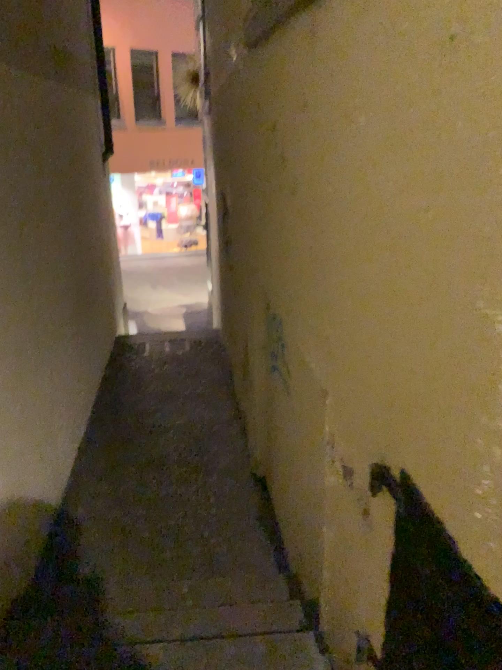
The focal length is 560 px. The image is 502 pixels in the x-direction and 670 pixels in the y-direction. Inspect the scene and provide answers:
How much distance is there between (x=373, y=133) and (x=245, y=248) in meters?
2.64

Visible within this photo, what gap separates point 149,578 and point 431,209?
247 cm

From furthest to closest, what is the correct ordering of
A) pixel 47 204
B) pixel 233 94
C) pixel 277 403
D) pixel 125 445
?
1. pixel 125 445
2. pixel 47 204
3. pixel 233 94
4. pixel 277 403

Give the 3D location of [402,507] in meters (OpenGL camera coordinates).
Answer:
(0.33, -0.38, -1.20)

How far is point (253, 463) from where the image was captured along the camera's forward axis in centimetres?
387

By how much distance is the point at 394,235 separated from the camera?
1117mm

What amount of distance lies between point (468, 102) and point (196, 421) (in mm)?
4108

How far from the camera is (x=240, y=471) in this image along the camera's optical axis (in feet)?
12.9

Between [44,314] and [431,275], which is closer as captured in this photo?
[431,275]

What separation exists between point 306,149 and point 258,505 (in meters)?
2.48

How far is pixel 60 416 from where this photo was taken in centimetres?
384

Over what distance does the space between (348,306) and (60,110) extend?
3859 millimetres

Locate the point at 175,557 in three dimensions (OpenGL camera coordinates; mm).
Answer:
(-405, -1243, -3027)

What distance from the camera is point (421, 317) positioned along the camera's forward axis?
1.03 m

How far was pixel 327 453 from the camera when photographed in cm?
176

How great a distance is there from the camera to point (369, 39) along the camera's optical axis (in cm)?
115

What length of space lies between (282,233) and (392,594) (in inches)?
53.4

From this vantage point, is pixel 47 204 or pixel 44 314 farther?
pixel 47 204

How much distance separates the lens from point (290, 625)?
6.84 ft

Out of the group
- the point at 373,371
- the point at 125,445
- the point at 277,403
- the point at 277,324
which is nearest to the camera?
the point at 373,371

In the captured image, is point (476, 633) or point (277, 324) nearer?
point (476, 633)

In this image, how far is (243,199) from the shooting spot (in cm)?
372

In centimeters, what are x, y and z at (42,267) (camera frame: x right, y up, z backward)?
(-133, 39, -359)
